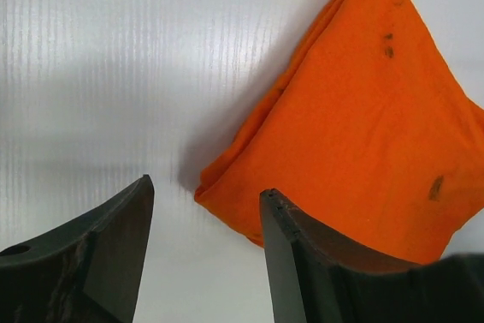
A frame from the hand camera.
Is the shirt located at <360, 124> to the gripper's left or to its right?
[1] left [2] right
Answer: 2
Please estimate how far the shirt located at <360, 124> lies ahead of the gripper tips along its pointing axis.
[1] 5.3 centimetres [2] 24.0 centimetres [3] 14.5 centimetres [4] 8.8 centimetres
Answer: 4
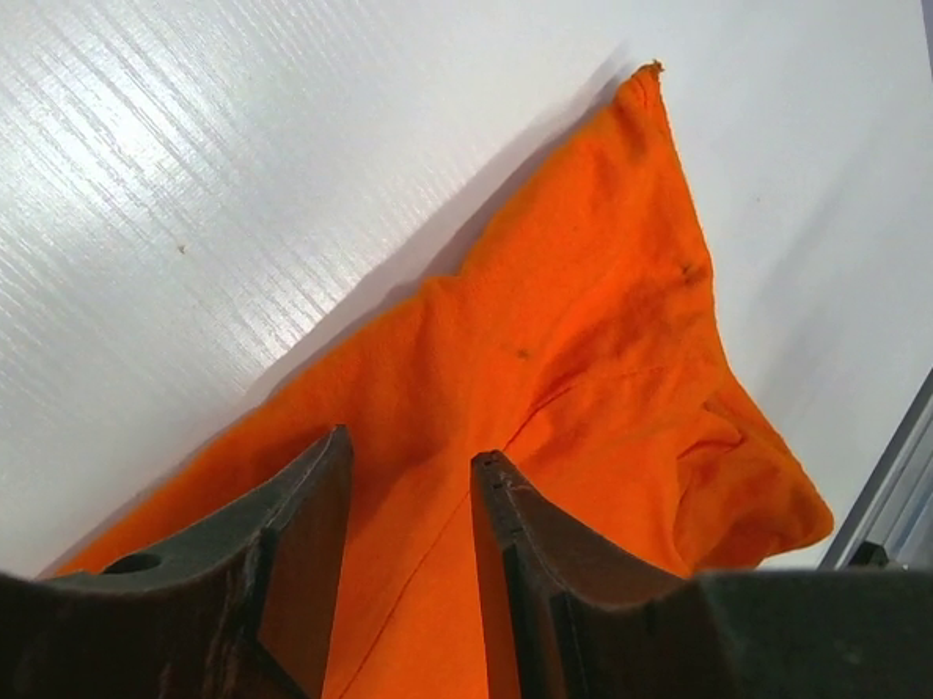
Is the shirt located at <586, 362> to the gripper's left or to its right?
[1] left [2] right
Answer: 2
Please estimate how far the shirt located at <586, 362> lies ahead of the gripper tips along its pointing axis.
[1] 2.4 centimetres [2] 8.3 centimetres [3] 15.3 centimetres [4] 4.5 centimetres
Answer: 4
